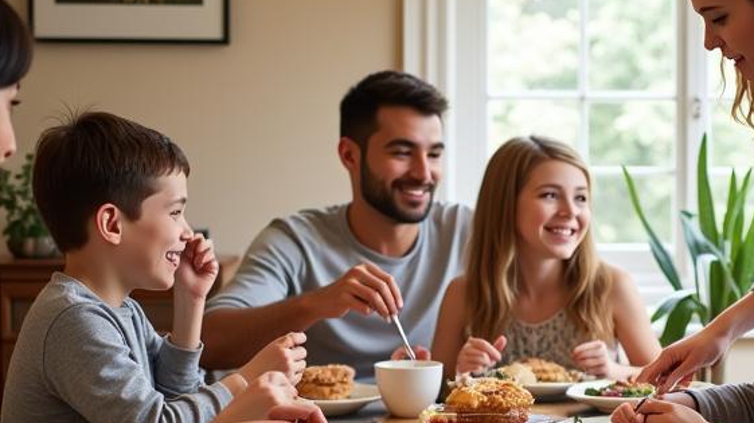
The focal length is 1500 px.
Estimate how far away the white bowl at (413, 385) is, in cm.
241.0
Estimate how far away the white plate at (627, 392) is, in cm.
238.5
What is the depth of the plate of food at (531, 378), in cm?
258.8
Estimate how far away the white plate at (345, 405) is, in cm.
248.2
